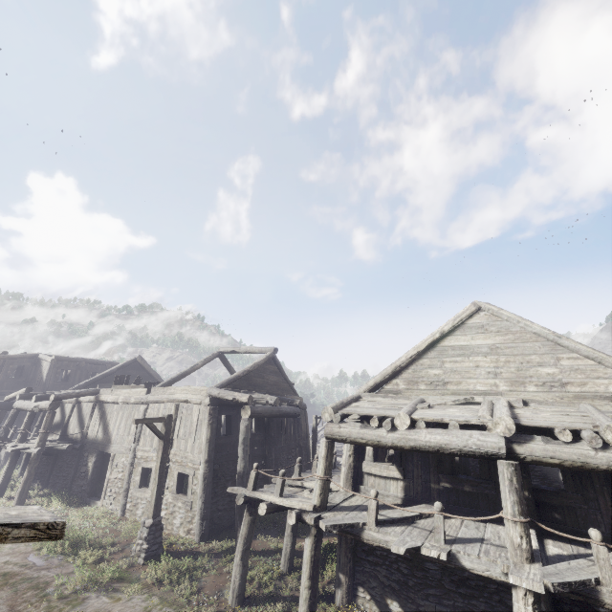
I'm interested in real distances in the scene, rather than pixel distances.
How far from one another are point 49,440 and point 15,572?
438 inches

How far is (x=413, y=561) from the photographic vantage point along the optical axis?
8.48 meters

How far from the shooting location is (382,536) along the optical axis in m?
7.14

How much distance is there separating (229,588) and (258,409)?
19.4 ft

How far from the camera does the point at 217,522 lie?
1318 cm

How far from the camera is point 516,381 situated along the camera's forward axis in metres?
8.95

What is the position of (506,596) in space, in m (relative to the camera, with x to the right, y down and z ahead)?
(4.81, 6.96, 7.34)

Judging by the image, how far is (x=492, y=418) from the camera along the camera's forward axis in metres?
7.23

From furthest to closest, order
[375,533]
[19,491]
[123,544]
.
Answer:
[19,491] → [123,544] → [375,533]

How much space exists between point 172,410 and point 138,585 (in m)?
6.97

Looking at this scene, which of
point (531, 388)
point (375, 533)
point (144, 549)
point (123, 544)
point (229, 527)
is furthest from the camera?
point (229, 527)

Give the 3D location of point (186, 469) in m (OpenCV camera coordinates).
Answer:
(-5.24, 7.18, 13.47)

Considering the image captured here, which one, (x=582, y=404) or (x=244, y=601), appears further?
(x=244, y=601)

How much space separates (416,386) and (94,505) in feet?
55.7

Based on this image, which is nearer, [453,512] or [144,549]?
[453,512]

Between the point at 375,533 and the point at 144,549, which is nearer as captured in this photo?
the point at 375,533

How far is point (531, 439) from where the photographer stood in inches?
261

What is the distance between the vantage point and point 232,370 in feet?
73.9

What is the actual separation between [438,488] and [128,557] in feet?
36.0

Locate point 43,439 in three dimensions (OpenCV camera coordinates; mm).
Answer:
(-13792, 7009, 16078)

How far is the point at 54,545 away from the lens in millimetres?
10555

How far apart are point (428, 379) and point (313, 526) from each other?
5631mm

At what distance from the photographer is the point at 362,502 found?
29.9 ft
